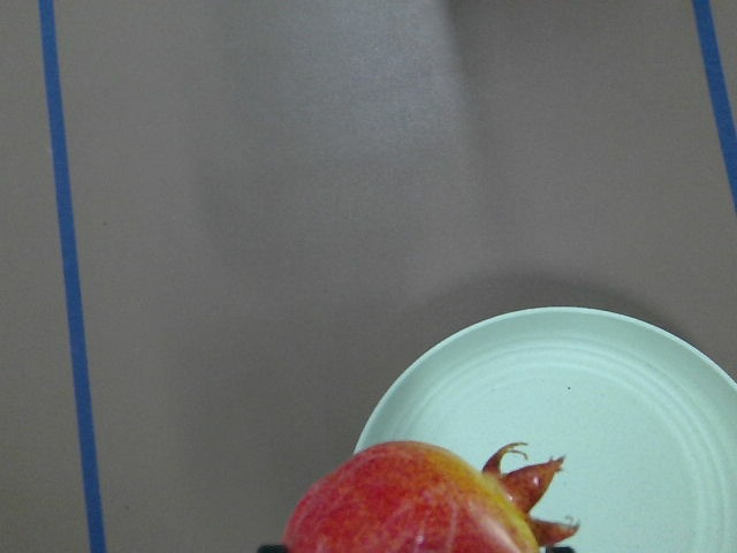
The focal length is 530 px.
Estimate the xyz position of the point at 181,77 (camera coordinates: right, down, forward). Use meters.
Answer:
(-0.119, -0.125, 0.337)

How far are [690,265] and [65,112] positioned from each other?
39.5cm

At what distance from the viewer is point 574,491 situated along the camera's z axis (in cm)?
29.6

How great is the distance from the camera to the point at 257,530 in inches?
12.37

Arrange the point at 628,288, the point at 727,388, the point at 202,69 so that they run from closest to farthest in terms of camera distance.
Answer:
1. the point at 727,388
2. the point at 628,288
3. the point at 202,69

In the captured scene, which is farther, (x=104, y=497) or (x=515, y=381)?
(x=104, y=497)

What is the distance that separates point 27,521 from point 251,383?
0.540 ft

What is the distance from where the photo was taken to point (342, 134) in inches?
12.84

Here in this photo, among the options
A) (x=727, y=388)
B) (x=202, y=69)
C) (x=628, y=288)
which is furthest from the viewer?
(x=202, y=69)

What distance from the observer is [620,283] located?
0.307m

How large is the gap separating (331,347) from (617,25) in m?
0.258

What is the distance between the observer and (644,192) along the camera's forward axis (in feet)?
1.015

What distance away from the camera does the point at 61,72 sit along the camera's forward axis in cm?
34.3

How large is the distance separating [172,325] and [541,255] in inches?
8.93

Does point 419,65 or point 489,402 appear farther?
point 419,65

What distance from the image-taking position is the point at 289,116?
0.330 m

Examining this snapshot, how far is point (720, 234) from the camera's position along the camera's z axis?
0.305 meters

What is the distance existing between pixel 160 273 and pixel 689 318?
1.030 ft

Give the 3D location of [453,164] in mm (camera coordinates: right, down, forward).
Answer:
(51, -66, 320)

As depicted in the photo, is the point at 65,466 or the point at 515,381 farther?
the point at 65,466

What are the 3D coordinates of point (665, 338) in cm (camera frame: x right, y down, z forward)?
(15.6, 3.3, 27.9)

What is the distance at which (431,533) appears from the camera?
0.163 m

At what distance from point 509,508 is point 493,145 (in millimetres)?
209
